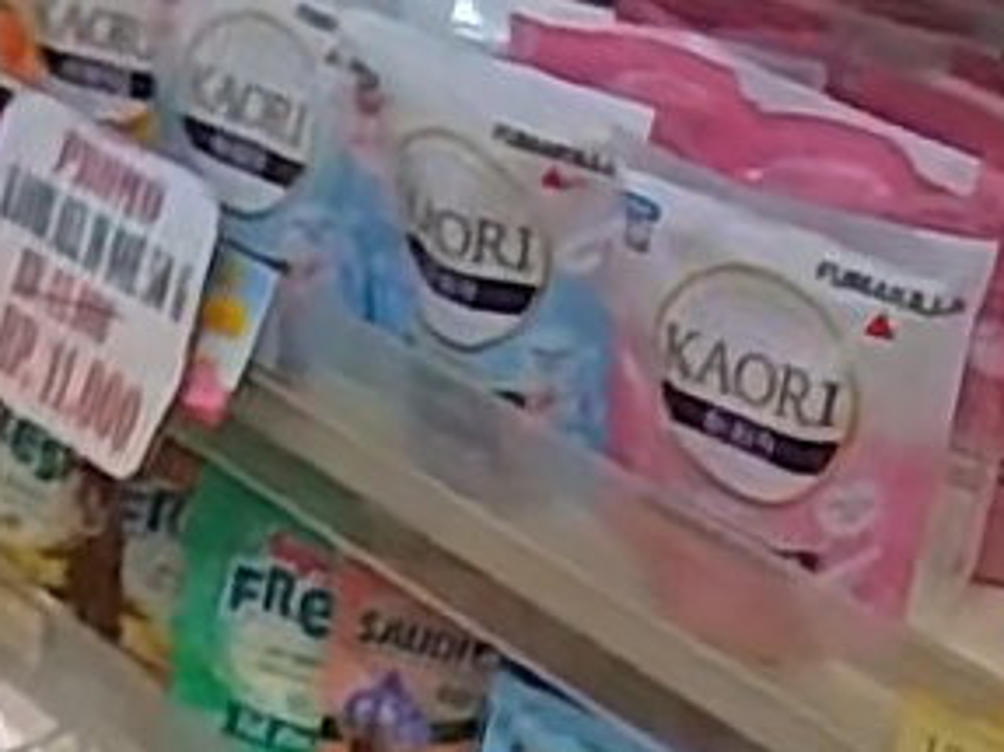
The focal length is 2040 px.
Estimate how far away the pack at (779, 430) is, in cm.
56.8
